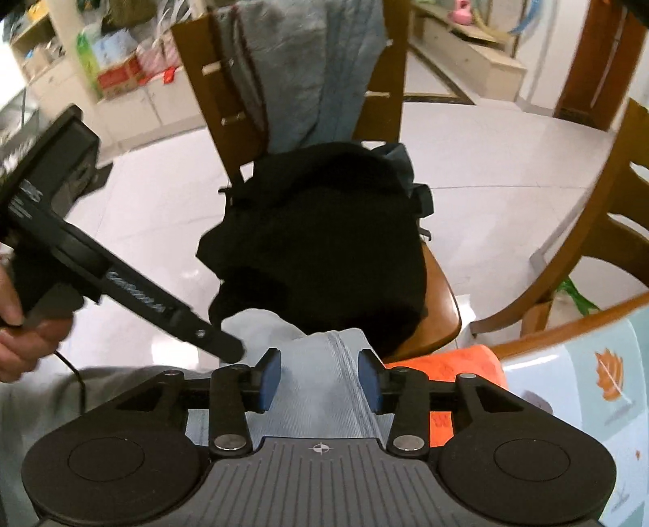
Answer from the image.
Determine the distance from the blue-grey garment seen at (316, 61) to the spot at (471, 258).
34.9 inches
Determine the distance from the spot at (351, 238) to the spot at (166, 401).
16.0 inches
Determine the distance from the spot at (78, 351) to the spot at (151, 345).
19.0 inches
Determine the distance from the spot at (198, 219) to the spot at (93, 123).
47.1 inches
